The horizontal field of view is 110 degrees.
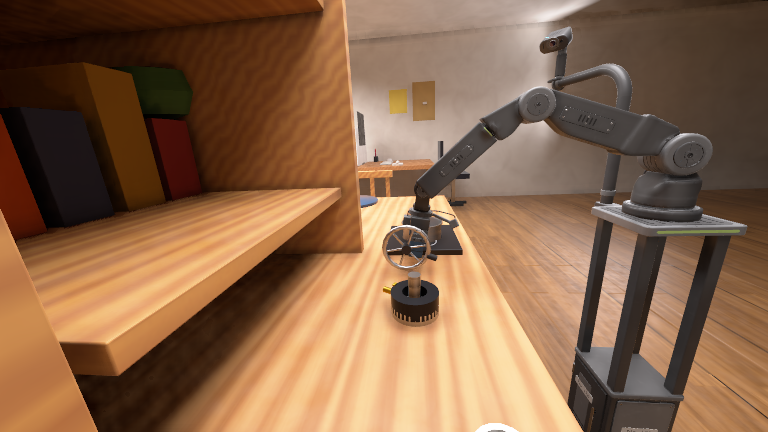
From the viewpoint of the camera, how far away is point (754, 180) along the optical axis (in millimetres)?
4677

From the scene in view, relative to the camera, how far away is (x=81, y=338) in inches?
7.88

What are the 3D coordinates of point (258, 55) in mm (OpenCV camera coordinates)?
(-352, -450, 757)

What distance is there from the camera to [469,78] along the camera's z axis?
15.387ft

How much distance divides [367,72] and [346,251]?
4.763 meters

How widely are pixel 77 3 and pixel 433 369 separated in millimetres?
1084

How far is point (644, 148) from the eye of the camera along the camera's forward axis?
0.588 metres

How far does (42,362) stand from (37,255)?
1.180 ft

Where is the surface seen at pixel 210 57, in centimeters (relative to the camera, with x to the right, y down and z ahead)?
(-49.5, -45.2, 77.1)

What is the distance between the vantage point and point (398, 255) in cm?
85.6

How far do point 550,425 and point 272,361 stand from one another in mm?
414

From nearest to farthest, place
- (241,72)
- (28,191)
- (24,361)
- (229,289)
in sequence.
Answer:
1. (24,361)
2. (28,191)
3. (229,289)
4. (241,72)

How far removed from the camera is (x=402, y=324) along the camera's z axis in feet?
1.749

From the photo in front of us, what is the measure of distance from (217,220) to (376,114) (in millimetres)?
4866

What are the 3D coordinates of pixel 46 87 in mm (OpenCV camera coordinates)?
(-724, -276, 580)

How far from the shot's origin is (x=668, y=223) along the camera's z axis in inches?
22.76

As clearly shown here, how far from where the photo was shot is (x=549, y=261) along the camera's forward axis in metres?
2.425

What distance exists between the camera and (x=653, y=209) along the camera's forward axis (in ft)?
1.975

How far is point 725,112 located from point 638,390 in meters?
6.598

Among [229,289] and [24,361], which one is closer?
[24,361]

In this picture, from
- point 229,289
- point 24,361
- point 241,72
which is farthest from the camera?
point 241,72

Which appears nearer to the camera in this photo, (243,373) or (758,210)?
(243,373)

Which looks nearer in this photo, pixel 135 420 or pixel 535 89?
pixel 135 420
